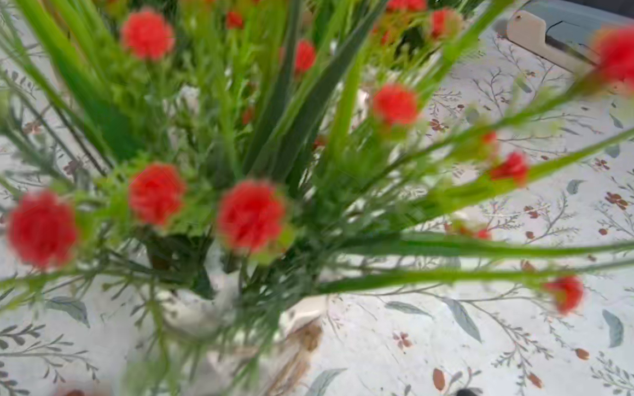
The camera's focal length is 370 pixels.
Depth reading at point <523, 60>, in millimetres? Digits only.
Answer: 502
how about point <419, 388>, is it farther than 110 mm from the camera
True or false?
Answer: true
Between point <624, 145> and point <118, 292>, which is at greater depth?
Answer: point <624, 145>
